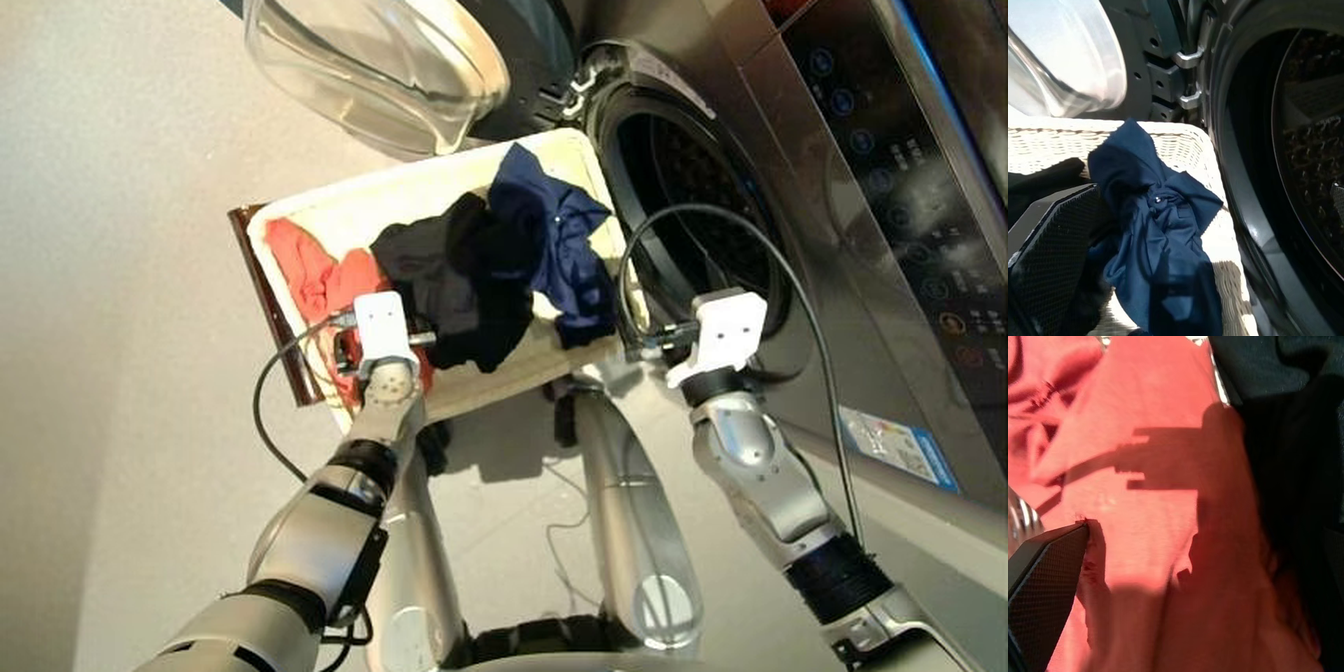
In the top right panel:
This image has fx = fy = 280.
Identify whichever of point (x=1073, y=224) and point (x=1157, y=111) lies farther from the camera. Format: JSON
Answer: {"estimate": "point (x=1157, y=111)"}
Could you figure out which of point (x=1342, y=196) and the navy garment located at (x=1157, y=244) is farther away? Format: JSON
Answer: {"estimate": "navy garment located at (x=1157, y=244)"}
depth of point (x=1258, y=178)
(Unit: cm) Format: JSON
Answer: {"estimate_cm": 36.5}
Say which is more distant from the camera: point (x=1093, y=62) or point (x=1083, y=312). Format: JSON
Answer: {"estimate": "point (x=1093, y=62)"}
What is the direct line distance between point (x=1258, y=178) and the navy garment located at (x=1157, y=244) (cm)? Format: JSON
Answer: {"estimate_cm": 16.5}
How far does point (x=1209, y=171) lie from the point of view of this shot (cm)? Format: JSON
Answer: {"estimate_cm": 36.0}
